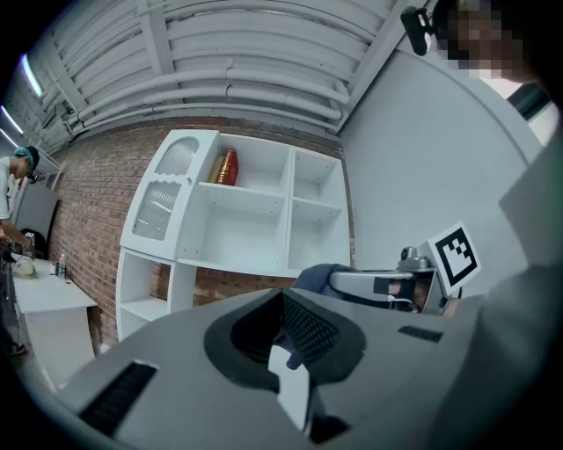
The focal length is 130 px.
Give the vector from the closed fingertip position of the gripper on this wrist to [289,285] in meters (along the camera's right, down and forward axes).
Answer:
(0.044, 0.320, 0.657)

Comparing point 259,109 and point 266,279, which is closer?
point 266,279

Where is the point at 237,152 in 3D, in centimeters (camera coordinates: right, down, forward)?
(-25.7, -41.8, 70.0)

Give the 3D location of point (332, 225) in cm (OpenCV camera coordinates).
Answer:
(27.8, 0.8, 69.0)

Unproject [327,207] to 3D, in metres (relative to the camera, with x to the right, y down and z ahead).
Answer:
(0.223, -0.078, 0.617)

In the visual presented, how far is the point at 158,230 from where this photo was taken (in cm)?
40.9

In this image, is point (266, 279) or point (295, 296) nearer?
point (295, 296)

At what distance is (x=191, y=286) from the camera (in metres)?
0.54

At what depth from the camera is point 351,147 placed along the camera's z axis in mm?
1093

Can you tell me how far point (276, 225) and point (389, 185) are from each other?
775 millimetres

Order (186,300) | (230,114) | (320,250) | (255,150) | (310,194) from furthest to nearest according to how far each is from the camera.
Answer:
(230,114)
(310,194)
(320,250)
(255,150)
(186,300)

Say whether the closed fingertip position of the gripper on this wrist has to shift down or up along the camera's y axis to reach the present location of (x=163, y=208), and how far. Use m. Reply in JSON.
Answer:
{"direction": "up", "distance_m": 0.115}

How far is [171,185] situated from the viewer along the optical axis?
0.46 meters

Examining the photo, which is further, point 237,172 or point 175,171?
point 237,172

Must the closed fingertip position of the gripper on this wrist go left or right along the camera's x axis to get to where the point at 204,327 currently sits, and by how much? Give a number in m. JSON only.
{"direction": "left", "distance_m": 0.046}

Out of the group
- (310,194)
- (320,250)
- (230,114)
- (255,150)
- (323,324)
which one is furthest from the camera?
(230,114)

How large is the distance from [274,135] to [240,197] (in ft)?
2.78

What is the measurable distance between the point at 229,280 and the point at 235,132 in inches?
46.45

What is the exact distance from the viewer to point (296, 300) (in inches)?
3.44

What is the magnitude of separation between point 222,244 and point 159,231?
0.33 m

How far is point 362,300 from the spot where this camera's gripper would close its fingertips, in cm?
11.2

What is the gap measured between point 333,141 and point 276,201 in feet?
3.83

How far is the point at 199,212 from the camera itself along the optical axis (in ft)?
1.88

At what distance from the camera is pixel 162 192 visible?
0.45 meters

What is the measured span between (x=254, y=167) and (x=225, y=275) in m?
0.69

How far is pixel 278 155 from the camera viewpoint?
715 mm

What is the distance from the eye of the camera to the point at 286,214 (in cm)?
55.0
